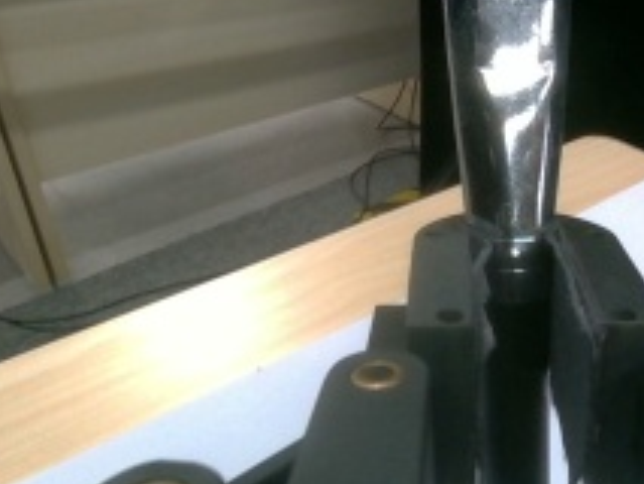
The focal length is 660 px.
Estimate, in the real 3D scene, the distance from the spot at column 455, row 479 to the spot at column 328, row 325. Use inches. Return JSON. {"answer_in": 11.5}
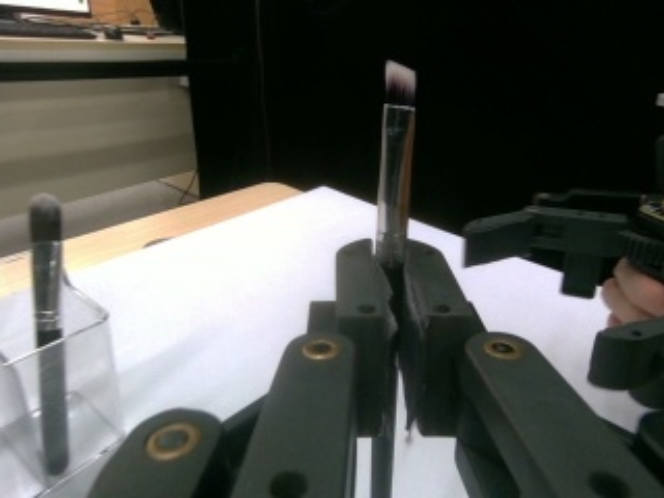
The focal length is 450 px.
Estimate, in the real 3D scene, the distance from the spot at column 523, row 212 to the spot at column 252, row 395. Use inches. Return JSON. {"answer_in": 8.0}
